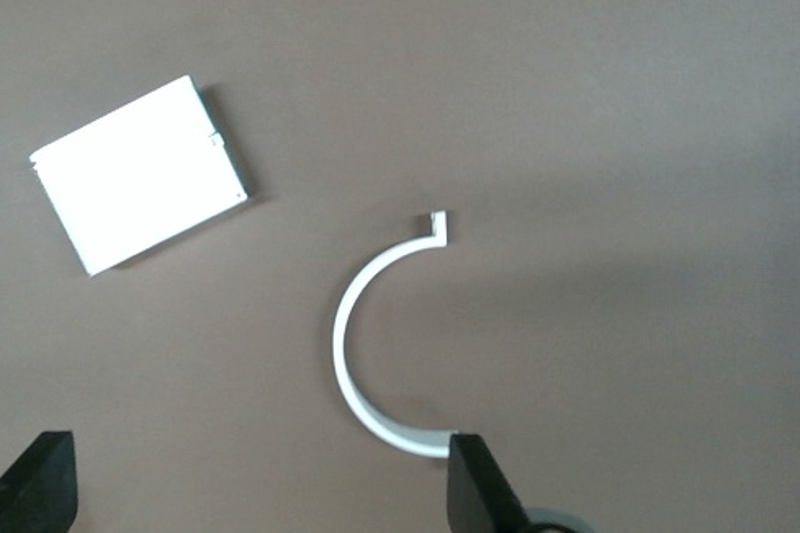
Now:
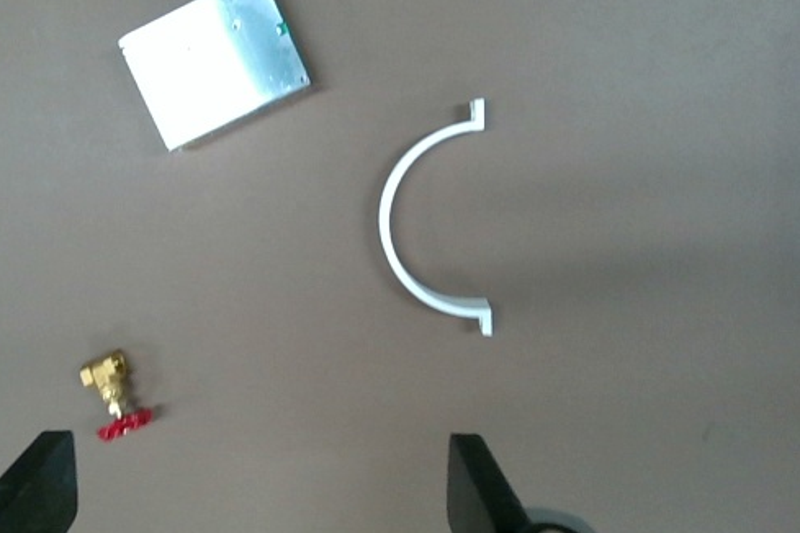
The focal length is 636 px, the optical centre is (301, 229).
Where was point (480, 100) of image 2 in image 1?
[441, 213]
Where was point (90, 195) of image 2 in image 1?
[8, 320]
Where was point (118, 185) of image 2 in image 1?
[39, 309]
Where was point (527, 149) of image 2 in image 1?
[496, 264]
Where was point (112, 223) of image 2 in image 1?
[32, 351]
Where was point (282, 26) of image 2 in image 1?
[214, 137]
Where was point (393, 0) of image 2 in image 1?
[341, 102]
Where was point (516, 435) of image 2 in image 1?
out of view
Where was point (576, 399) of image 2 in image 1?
out of view
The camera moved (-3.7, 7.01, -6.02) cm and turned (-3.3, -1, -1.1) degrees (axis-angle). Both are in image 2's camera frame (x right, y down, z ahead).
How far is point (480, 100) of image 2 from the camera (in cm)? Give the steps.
Same point in image 1: (441, 213)
Lens distortion: small
Without the rotation = (441, 213) rotated by (3.3, 1, 1.1) degrees = (454, 179)
Shift in y = 179 − 100 = 79 px
Pixels from centre = 179 − 229 = -50 px
Depth = (focal length × move down − pixels from centre × move ahead) / shift = (636 × 7.01 − (-50) × (-6.02)) / 79 = (4458.36 − 301) / 79 = 4157.36 / 79 = 52.6 cm
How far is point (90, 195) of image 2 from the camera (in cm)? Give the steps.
Same point in image 1: (8, 320)
Lens distortion: small
Without the rotation = (8, 320) rotated by (3.3, 1, 1.1) degrees = (22, 277)
Shift in y = 277 − 195 = 82 px
Pixels from centre = 277 − 229 = 48 px
Depth = (focal length × move down − pixels from centre × move ahead) / shift = (636 × 7.01 − 48 × (-6.02)) / 82 = (4458.36 − (-288.96)) / 82 = 4747.32 / 82 = 57.9 cm
